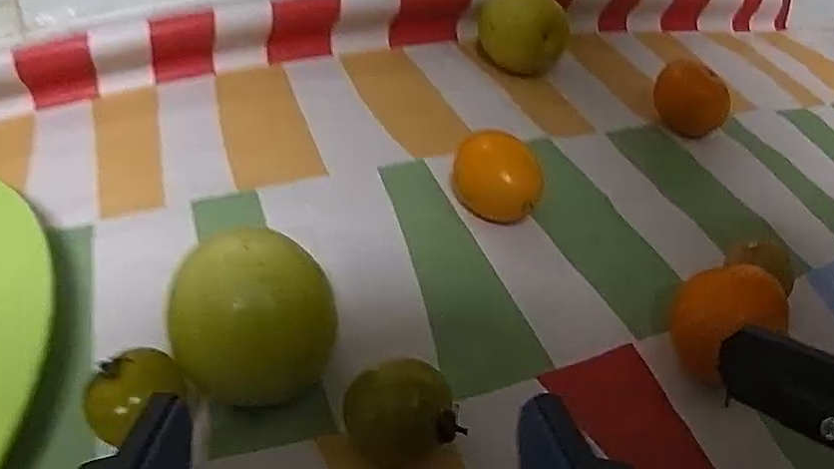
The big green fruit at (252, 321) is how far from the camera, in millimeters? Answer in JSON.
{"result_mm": 152}
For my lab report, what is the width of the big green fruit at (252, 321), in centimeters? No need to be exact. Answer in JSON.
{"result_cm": 4}
